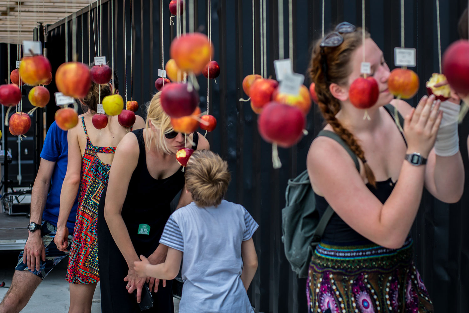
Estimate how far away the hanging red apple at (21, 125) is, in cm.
551.4
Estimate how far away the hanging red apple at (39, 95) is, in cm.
534.8
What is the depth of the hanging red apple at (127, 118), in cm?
576.3
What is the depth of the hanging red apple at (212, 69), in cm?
578.7
